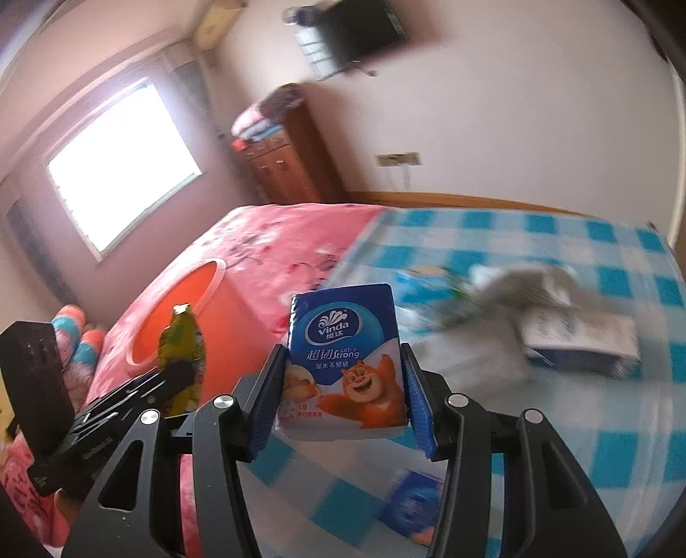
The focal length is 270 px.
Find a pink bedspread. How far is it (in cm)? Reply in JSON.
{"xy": [275, 258], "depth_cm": 83.9}
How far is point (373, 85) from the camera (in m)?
1.28
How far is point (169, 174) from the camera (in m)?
2.17
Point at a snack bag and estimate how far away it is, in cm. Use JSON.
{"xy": [182, 344], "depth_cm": 14.9}
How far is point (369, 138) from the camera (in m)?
1.64
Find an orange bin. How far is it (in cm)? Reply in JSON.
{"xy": [236, 329], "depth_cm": 31.9}
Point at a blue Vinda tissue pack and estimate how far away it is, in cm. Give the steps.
Location: (345, 361)
Opposite edges: (292, 364), (401, 360)
Size in the image = √((401 - 292)² + (364 - 360)²) = 109 px
Real size ≈ 4.6 cm
Distance from the camera = focal length · real size / size in the image = 270 · 4.6 / 109 = 11.4 cm
